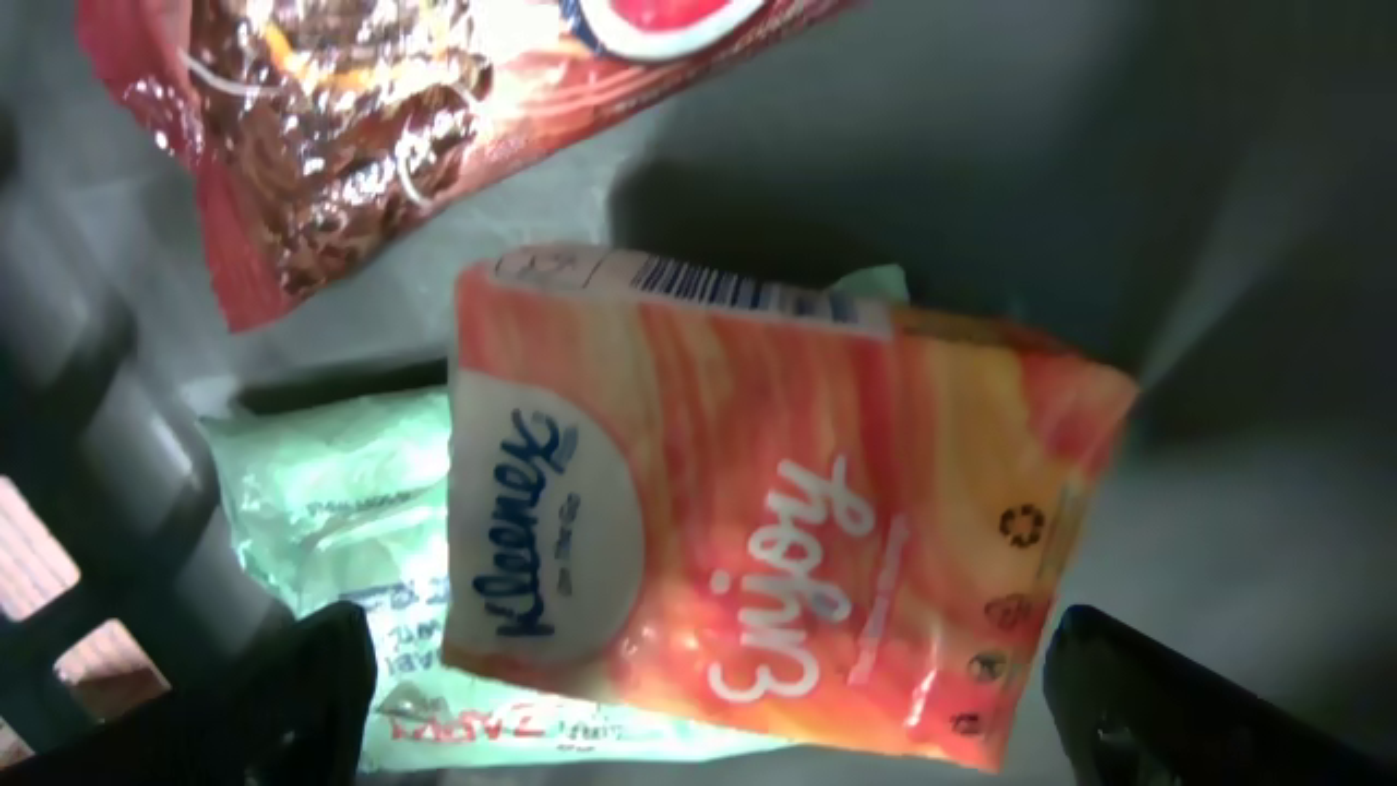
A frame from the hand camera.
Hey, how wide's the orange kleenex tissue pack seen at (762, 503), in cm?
My estimate is 7.0 cm.
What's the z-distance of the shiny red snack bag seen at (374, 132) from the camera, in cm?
9.5 cm, roughly.
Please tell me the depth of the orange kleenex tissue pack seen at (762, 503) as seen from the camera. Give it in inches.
It's roughly 3.0 in from the lens.
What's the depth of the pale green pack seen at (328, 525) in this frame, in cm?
Approximately 12.3 cm.
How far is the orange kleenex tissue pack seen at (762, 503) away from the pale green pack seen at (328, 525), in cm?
About 8.6 cm.
